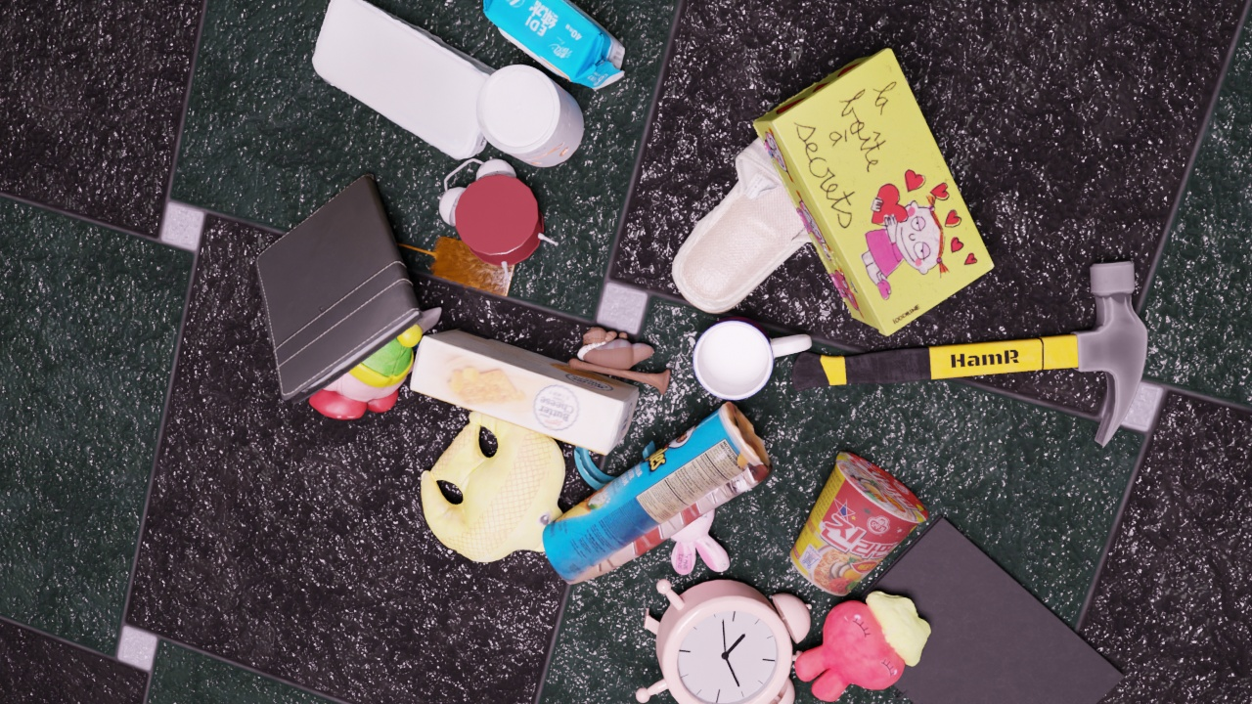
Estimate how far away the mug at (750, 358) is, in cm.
86.9
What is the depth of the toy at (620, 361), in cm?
90.7
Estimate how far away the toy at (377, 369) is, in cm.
90.8
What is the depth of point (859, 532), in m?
0.817
